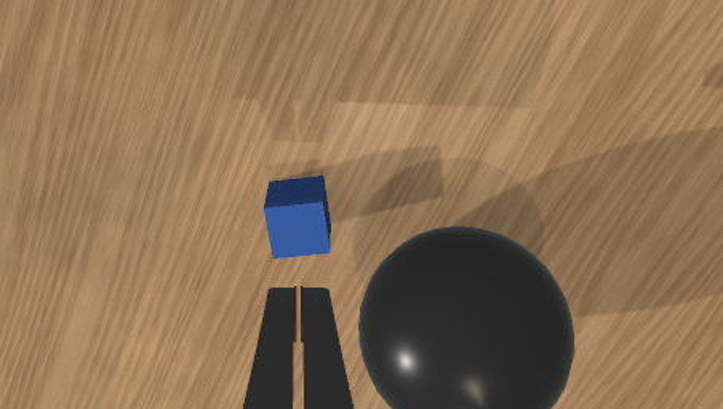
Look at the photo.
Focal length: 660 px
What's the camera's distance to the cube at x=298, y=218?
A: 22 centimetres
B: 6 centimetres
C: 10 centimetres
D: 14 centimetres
A

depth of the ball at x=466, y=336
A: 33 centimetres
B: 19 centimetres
B

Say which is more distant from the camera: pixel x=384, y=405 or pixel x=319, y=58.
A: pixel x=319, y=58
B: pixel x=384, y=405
B

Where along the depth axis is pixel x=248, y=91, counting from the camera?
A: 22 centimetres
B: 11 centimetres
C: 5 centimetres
A

